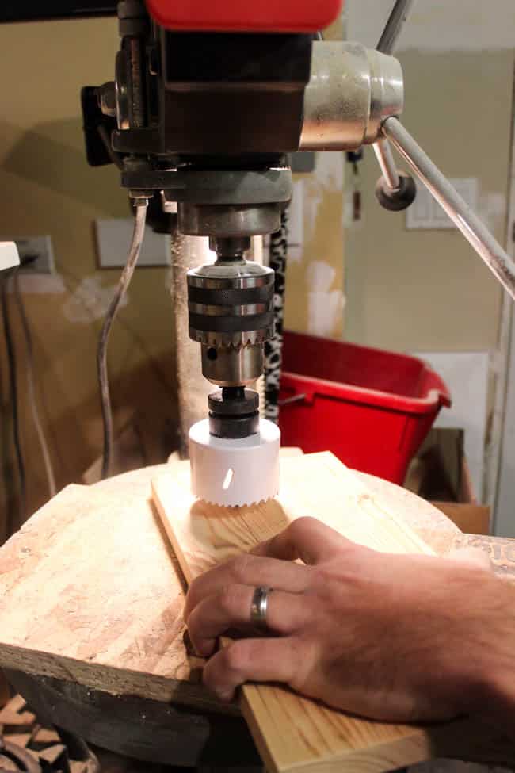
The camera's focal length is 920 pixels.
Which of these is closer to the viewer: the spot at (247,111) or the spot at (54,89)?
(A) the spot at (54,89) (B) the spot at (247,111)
B
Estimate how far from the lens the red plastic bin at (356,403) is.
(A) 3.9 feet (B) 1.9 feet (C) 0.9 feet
A
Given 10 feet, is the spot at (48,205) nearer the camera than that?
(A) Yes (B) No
A
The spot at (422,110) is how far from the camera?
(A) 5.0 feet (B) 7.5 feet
A
